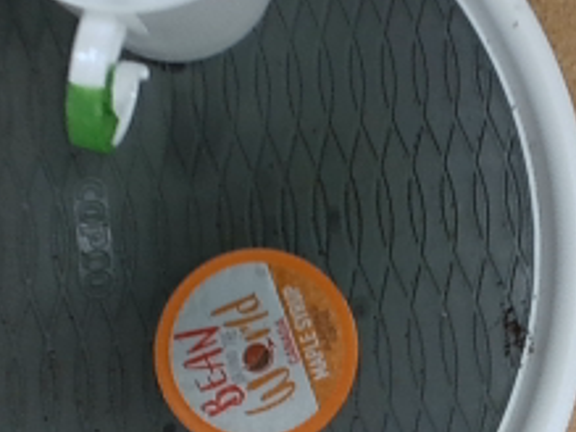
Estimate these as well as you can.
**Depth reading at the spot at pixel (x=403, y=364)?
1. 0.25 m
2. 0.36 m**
1

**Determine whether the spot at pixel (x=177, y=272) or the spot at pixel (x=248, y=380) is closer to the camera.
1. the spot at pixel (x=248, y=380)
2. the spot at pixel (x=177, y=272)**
1

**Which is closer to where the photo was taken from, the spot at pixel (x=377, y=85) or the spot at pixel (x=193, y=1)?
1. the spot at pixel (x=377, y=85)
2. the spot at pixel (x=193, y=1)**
2

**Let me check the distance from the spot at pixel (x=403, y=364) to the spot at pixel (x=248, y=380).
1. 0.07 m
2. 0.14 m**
1

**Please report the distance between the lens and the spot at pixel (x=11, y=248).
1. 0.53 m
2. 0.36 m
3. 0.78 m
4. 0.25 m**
4

